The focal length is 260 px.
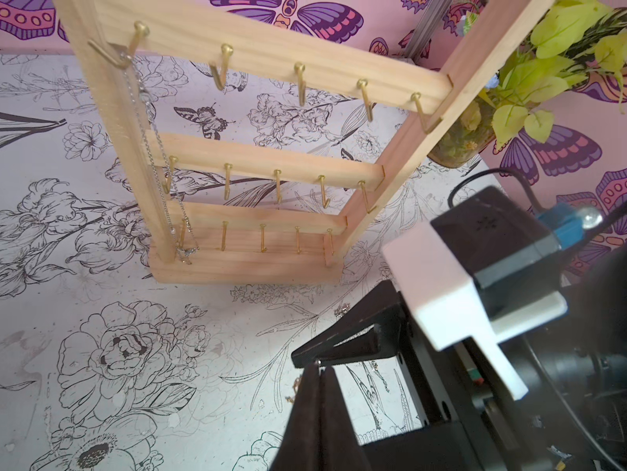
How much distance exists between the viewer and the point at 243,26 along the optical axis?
0.441ft

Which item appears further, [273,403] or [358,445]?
[273,403]

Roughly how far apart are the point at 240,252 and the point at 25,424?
24.0 centimetres

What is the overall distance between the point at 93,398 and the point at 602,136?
2.701 ft

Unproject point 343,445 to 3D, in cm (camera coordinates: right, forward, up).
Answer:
(0.7, 6.2, -4.6)

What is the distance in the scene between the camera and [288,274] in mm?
360

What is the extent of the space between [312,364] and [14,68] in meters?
0.578

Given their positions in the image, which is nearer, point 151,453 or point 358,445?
point 358,445

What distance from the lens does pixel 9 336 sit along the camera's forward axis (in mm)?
269

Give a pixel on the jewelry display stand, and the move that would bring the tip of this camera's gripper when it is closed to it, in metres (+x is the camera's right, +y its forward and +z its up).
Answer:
(270,161), offset (-0.038, 0.121, 0.106)

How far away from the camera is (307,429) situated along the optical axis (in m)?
0.068

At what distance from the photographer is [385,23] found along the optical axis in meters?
0.632

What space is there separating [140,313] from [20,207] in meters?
0.185

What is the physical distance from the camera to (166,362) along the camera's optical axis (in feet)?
0.969

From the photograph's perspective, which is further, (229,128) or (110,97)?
(229,128)

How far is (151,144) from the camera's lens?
18.9cm

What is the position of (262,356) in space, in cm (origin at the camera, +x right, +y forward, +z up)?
(-6.2, 32.2, -13.6)

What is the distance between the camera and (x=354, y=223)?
0.298 meters
